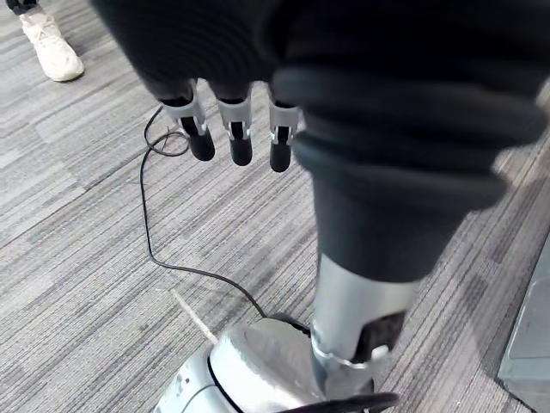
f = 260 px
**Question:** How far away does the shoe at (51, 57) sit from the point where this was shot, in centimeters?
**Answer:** 72.3 cm

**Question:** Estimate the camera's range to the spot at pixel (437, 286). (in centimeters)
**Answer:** 46.2 cm

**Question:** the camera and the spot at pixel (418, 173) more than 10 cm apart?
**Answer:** no

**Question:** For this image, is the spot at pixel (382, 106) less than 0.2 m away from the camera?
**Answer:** yes

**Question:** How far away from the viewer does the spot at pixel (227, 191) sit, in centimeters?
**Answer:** 57.2 cm

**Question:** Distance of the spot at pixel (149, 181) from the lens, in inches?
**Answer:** 23.3 in

